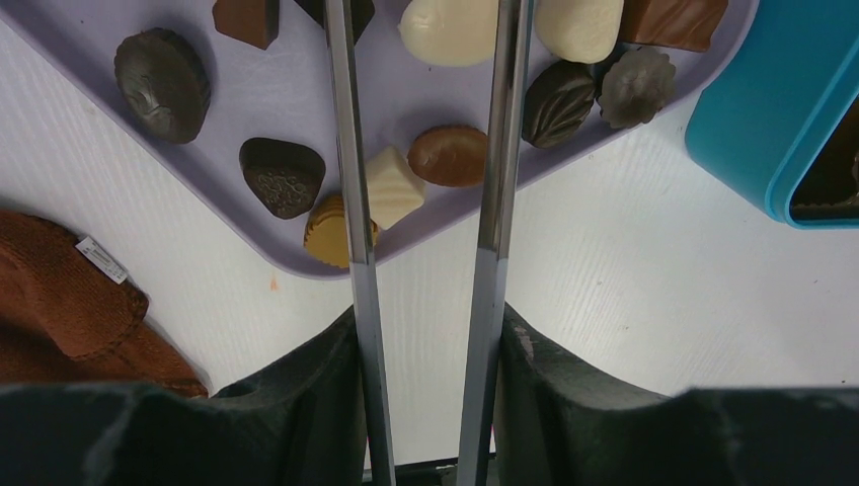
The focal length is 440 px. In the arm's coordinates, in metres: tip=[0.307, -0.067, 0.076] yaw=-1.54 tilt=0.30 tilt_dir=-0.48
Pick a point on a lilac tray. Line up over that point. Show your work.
Lilac tray: at (272, 103)
Where the gripper would land: (410, 207)
Gap right in the image ~ -0.050 m
Gap up in the image ~ 0.051 m
Image right, in the arm's axes = (cos(yaw), sin(yaw)) = (cos(-1.54), sin(-1.54)) = (0.031, -1.000)
Image up, in the arm's axes = (-sin(yaw), cos(yaw)) = (1.000, 0.031)
Move = gap right * image right + gap up * image up = -0.050 * (0.031, -1.000) + 0.051 * (1.000, 0.031) = (0.049, 0.052) m
New position = tip + move = (0.307, -0.067) + (0.049, 0.052) = (0.356, -0.015) m
Length of the move = sqrt(0.049**2 + 0.052**2) = 0.071 m
Lined up to begin with (within 0.02 m)? 0.071 >= 0.02, so no
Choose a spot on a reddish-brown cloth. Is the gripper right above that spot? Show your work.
Reddish-brown cloth: at (76, 334)
Where the gripper would land: (410, 207)
Gap right in the image ~ -0.151 m
Gap up in the image ~ -0.040 m
Image right, in the arm's axes = (cos(yaw), sin(yaw)) = (cos(-1.54), sin(-1.54)) = (0.031, -1.000)
Image up, in the arm's axes = (-sin(yaw), cos(yaw)) = (1.000, 0.031)
Move = gap right * image right + gap up * image up = -0.151 * (0.031, -1.000) + (-0.040) * (1.000, 0.031) = (-0.045, 0.150) m
New position = tip + move = (0.307, -0.067) + (-0.045, 0.150) = (0.262, 0.083) m
Length of the move = sqrt((-0.045)**2 + 0.150**2) = 0.157 m
Lined up (within 0.02 m)? 0.157 >= 0.02, so no
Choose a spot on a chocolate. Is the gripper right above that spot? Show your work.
Chocolate: at (159, 71)
Where the gripper would land: (410, 207)
Gap right in the image ~ -0.078 m
Gap up in the image ~ 0.068 m
Image right, in the arm's axes = (cos(yaw), sin(yaw)) = (cos(-1.54), sin(-1.54)) = (0.031, -1.000)
Image up, in the arm's axes = (-sin(yaw), cos(yaw)) = (1.000, 0.031)
Move = gap right * image right + gap up * image up = -0.078 * (0.031, -1.000) + 0.068 * (1.000, 0.031) = (0.066, 0.080) m
New position = tip + move = (0.307, -0.067) + (0.066, 0.080) = (0.373, 0.013) m
Length of the move = sqrt(0.066**2 + 0.080**2) = 0.104 m
Lined up (within 0.02 m)? 0.104 >= 0.02, so no
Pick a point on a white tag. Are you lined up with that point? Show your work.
White tag: at (87, 247)
Where the gripper would land: (410, 207)
Gap right in the image ~ -0.139 m
Gap up in the image ~ -0.007 m
Image right, in the arm's axes = (cos(yaw), sin(yaw)) = (cos(-1.54), sin(-1.54)) = (0.031, -1.000)
Image up, in the arm's axes = (-sin(yaw), cos(yaw)) = (1.000, 0.031)
Move = gap right * image right + gap up * image up = -0.139 * (0.031, -1.000) + (-0.007) * (1.000, 0.031) = (-0.011, 0.139) m
New position = tip + move = (0.307, -0.067) + (-0.011, 0.139) = (0.296, 0.072) m
Length of the move = sqrt((-0.011)**2 + 0.139**2) = 0.139 m
Lined up (within 0.02 m)? 0.139 >= 0.02, so no
